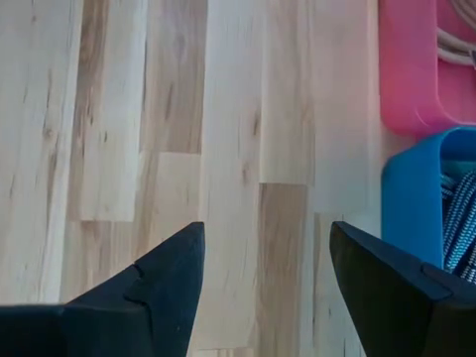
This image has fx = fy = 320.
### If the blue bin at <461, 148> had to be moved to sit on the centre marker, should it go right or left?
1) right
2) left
2) left

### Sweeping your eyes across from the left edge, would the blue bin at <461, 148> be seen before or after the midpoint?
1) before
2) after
2) after

